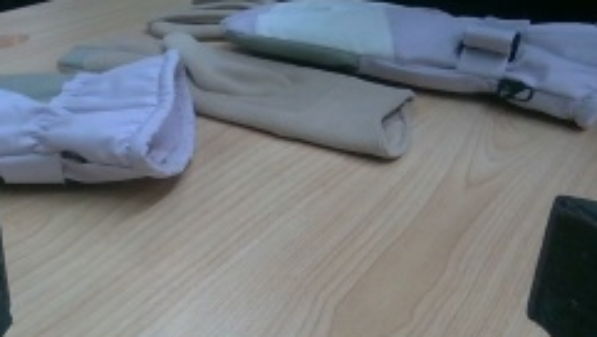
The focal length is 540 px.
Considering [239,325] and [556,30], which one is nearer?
[239,325]

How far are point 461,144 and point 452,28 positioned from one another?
92mm

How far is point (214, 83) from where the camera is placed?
0.33 m

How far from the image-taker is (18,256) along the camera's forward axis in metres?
0.20

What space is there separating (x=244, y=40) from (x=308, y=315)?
0.24 meters

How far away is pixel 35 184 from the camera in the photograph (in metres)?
0.24

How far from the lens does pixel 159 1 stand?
22.22 inches

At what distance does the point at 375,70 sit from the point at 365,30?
27 mm

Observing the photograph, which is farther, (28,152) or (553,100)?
(553,100)

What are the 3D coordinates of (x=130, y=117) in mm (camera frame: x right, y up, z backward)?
(-74, 23, -231)

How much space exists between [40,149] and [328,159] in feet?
0.45

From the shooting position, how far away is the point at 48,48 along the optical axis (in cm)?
41.6

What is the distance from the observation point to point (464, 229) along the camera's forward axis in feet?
0.77

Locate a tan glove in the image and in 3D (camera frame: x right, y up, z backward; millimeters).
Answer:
(288, 100), at (-7, 39, -316)

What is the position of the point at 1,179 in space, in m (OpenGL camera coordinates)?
(-0.143, -0.005, -0.242)

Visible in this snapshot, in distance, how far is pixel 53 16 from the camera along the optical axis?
0.50 meters

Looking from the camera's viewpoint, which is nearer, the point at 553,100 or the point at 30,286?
the point at 30,286

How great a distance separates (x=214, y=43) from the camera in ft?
1.42
